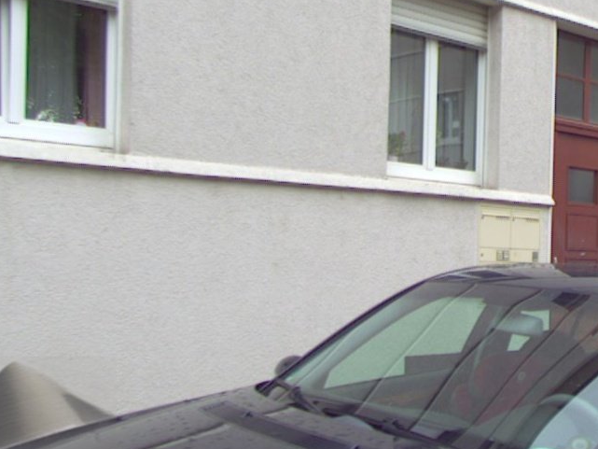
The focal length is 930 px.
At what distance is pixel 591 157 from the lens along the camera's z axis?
856cm

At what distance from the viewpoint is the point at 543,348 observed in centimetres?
365

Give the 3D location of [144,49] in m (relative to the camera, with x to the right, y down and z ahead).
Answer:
(-0.90, -1.02, 5.90)

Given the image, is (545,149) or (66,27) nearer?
(66,27)

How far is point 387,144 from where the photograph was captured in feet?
22.8

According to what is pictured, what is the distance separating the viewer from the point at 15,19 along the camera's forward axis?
571 centimetres

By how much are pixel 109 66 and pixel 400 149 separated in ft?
8.18

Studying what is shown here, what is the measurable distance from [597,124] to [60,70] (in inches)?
192

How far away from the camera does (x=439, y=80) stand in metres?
8.11

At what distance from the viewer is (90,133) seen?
233 inches

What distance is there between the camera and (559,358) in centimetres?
354

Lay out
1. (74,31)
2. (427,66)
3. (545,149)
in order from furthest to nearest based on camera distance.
(545,149)
(427,66)
(74,31)

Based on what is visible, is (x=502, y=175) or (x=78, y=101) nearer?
(x=78, y=101)

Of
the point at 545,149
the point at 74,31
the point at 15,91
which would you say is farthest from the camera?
the point at 545,149

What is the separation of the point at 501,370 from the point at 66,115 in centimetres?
362

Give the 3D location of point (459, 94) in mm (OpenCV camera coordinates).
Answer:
(1536, -1187, 8722)

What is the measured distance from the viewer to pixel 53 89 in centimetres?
623

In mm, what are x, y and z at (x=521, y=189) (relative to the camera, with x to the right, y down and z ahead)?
(1907, -289, 7759)

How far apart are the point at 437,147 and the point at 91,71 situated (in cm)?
271

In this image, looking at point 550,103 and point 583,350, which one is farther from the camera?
point 550,103

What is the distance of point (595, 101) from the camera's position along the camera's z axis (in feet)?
30.8

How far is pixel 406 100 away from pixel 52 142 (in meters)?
3.15

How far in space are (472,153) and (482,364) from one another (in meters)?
4.53
